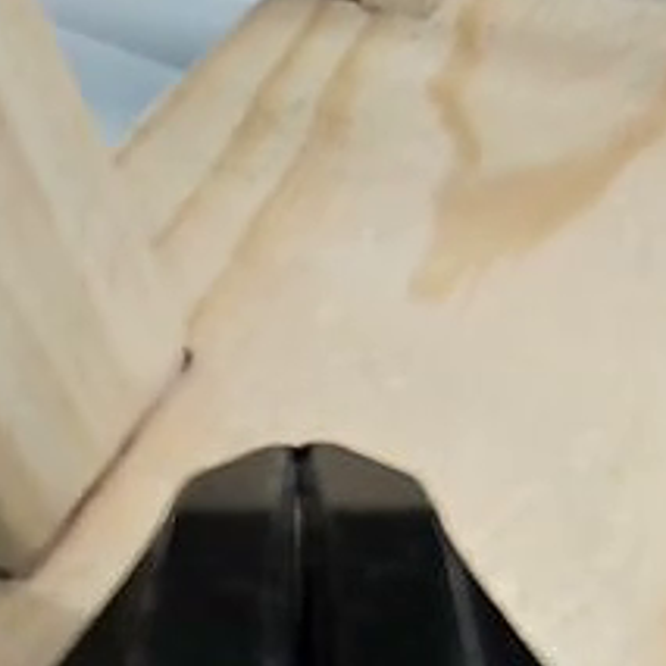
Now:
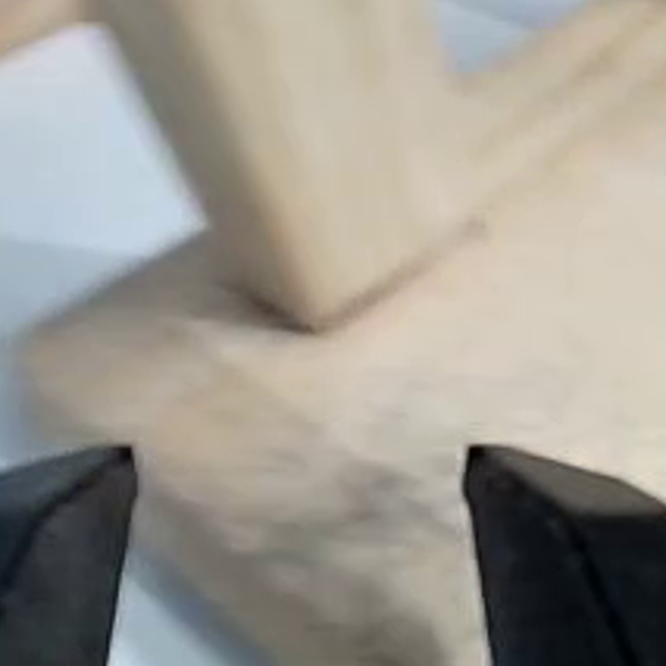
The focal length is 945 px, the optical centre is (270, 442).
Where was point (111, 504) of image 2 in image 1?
on the gripper
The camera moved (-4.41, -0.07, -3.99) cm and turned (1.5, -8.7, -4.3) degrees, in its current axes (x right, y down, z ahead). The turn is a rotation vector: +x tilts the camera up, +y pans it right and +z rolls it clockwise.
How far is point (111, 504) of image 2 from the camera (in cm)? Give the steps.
Same point in image 1: it moves with the camera, so can't triangulate
Depth ≈ 9.2 cm
